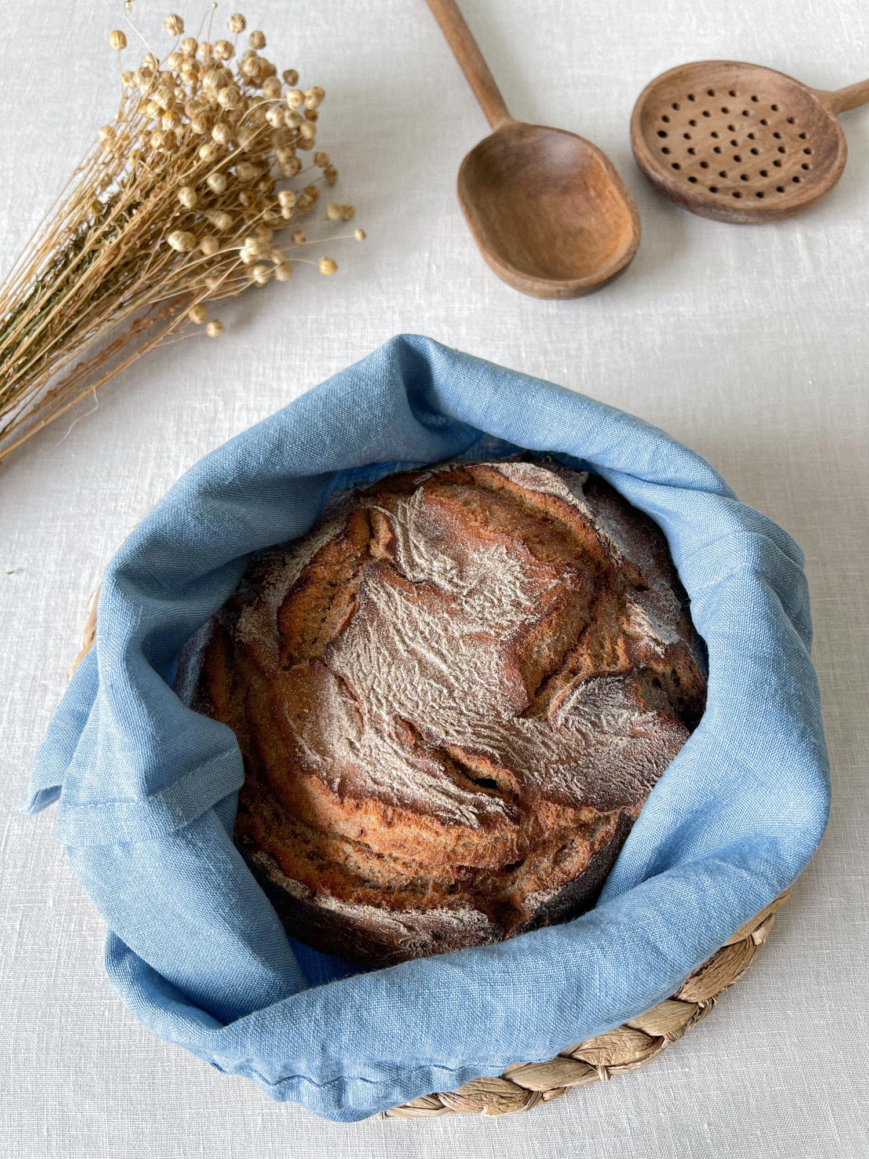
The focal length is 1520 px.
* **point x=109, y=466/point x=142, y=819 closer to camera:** point x=142, y=819
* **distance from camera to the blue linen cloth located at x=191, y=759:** 56.8 cm
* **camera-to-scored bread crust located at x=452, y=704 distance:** 59.0 cm
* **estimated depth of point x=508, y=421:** 64.6 cm
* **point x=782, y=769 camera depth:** 56.5 cm
